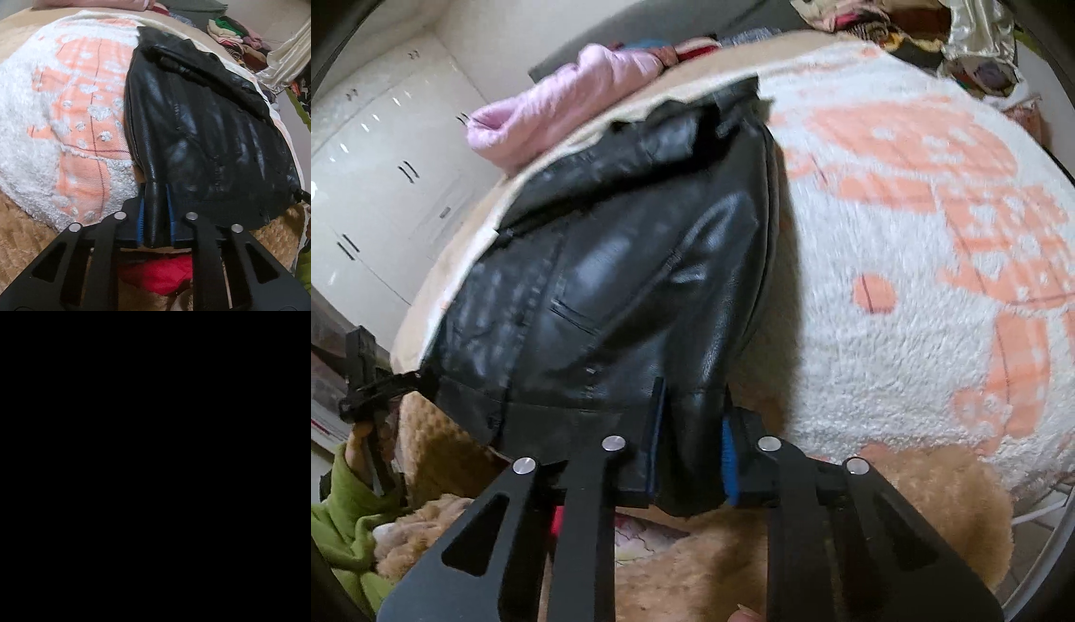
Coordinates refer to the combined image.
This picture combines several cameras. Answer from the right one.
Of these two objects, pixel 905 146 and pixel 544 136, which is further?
pixel 544 136

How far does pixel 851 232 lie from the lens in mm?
157

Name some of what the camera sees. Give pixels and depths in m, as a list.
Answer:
- pink quilt (559, 104): 0.866 m
- blanket (907, 286): 0.128 m

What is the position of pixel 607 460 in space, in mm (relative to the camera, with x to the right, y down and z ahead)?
(-22, 39, 69)

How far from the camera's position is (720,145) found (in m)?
0.251

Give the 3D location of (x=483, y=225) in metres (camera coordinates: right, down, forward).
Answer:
(-0.573, -0.248, 0.637)

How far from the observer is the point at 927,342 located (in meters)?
0.113

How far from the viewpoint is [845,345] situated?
0.134 metres

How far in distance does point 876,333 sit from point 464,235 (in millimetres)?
1232

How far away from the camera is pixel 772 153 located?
20.5cm

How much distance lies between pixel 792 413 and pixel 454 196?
2.858 m

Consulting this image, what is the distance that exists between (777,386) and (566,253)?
224 millimetres

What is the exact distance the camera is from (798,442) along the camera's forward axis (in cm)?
12.8

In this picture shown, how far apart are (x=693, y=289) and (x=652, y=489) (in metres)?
0.112

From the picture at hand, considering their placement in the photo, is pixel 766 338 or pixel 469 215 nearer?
pixel 766 338

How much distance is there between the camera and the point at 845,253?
15.3 centimetres

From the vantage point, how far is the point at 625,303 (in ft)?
0.597

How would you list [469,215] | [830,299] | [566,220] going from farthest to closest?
[469,215] > [566,220] > [830,299]
